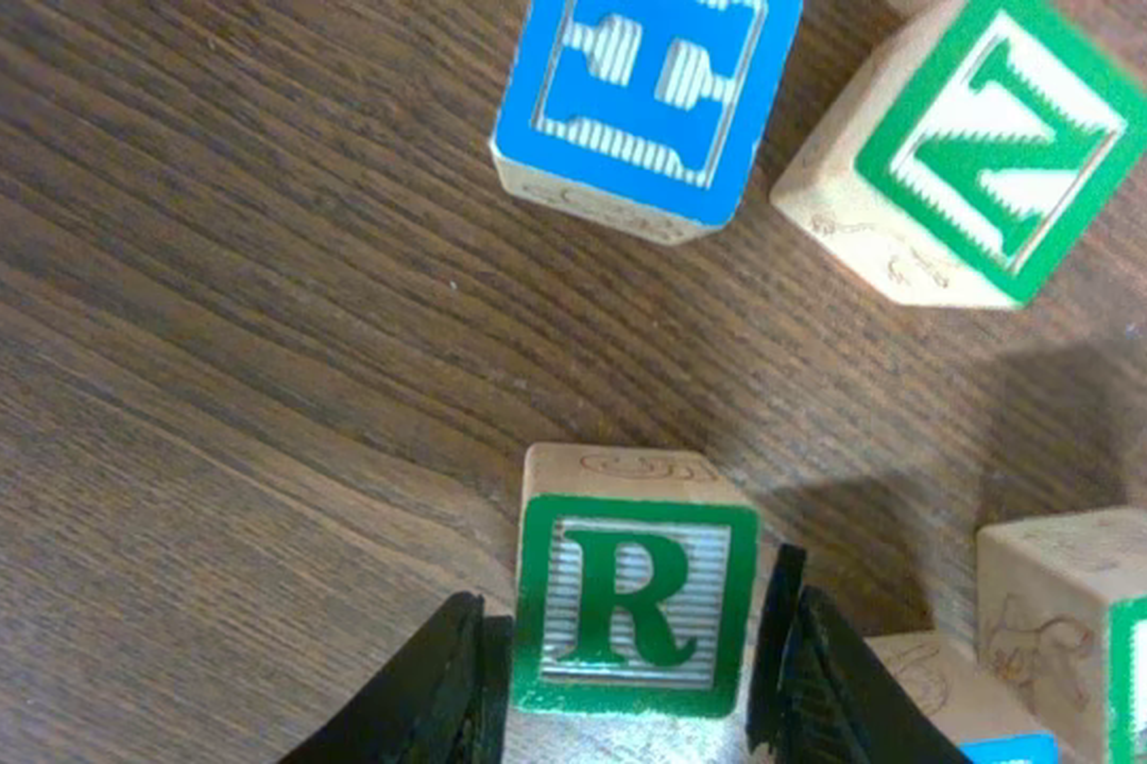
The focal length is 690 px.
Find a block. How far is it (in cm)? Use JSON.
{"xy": [644, 81], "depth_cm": 7.9}
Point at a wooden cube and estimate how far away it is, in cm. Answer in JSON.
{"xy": [1124, 603], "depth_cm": 9.5}
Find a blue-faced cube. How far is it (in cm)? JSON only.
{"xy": [969, 703], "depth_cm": 10.4}
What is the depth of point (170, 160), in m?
0.10
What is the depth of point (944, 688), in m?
0.11
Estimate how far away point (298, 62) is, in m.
0.10
